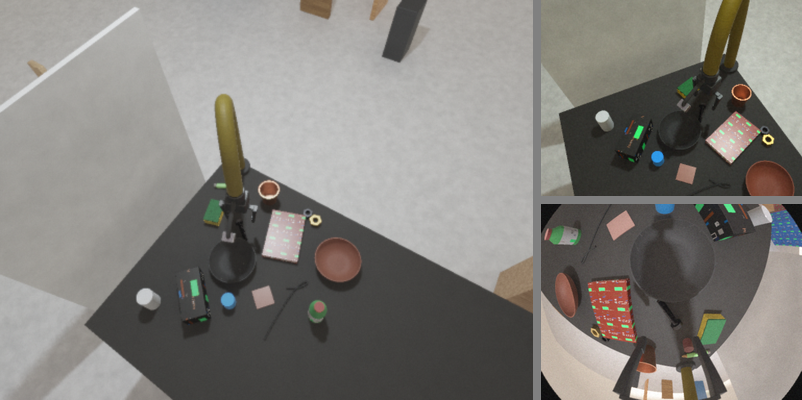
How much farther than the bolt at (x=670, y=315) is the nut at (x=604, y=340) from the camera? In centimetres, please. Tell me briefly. It's 4 centimetres deeper.
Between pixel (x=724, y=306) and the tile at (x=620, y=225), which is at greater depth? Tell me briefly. Pixel (x=724, y=306).
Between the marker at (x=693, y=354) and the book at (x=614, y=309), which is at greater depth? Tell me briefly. Looks like the marker.
